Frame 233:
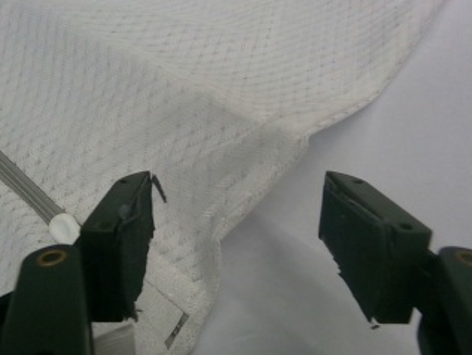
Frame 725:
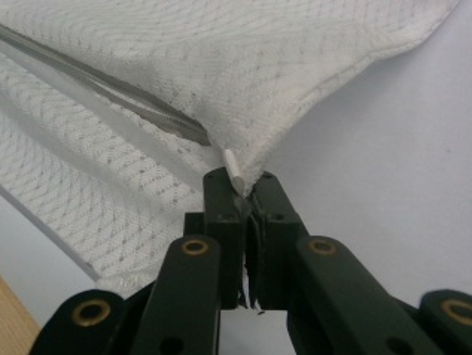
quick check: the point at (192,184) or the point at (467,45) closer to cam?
the point at (192,184)

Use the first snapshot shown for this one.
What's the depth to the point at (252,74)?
18.3 cm

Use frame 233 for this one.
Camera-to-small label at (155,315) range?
12.5 cm

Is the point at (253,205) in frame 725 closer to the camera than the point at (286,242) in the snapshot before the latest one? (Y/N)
Y

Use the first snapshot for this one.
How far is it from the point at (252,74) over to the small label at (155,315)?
13.3 cm

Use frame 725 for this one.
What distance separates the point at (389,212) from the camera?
16.4 cm

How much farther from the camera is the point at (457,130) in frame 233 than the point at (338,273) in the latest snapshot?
11.5 cm

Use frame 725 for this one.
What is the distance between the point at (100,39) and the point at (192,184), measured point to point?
10.1 cm

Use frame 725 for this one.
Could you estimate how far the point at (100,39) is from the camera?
17.5 cm

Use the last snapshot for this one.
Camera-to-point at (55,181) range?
16.7 cm

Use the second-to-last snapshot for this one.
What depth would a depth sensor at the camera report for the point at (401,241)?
7.0 cm

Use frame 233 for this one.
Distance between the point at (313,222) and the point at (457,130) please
9.7 cm

